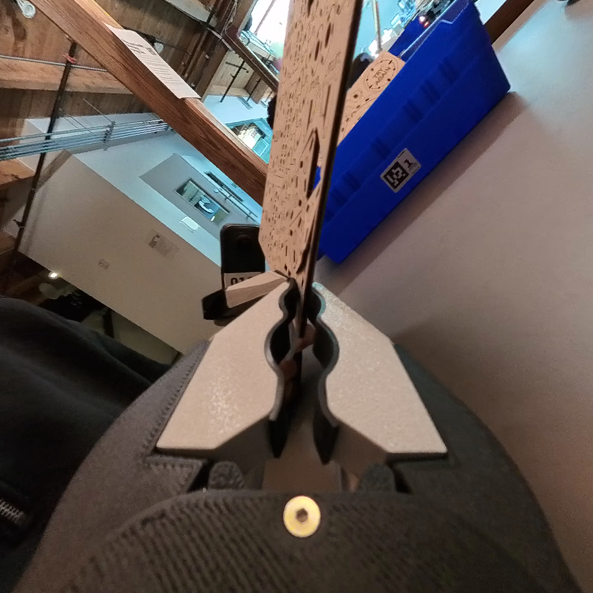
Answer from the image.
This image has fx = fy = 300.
Input: Is the point at [96, 385] less than 600 mm from the camera? Write 1 for yes and 0 for no.
Output: 1
Input: How much farther away does the point at [513, 302] sit than the point at [535, 430]?
Output: 44 mm
Input: camera to the point at [571, 266] distance pls
Output: 140 mm
Input: Which is farther from the spot the photo was taken from, the point at [178, 324] or the point at [508, 253]?
Output: The point at [178, 324]
Input: What distance separates the point at [3, 120] from the camera?
Output: 3399 mm
